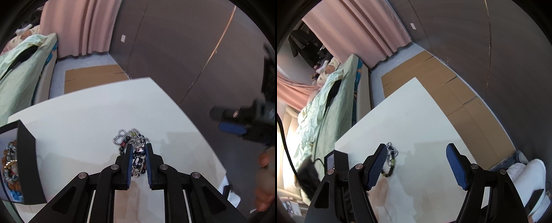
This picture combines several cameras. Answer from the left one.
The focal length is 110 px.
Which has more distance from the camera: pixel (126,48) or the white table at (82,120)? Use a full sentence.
Of the white table at (82,120) and pixel (126,48), the more distant from the viewpoint is pixel (126,48).
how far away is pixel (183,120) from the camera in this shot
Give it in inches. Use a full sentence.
The camera sees pixel (183,120) at a depth of 9.6 in.
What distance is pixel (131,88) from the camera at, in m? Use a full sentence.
Looking through the camera, pixel (131,88) is about 0.267 m away.
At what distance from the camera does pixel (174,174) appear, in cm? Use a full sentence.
Pixel (174,174) has a depth from the camera of 6.5 cm.
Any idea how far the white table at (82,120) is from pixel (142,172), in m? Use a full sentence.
The 3D distance between the white table at (82,120) and pixel (142,172) comes to 0.140 m.
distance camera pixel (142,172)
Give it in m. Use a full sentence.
Seen from the camera, pixel (142,172) lies at a depth of 0.151 m.
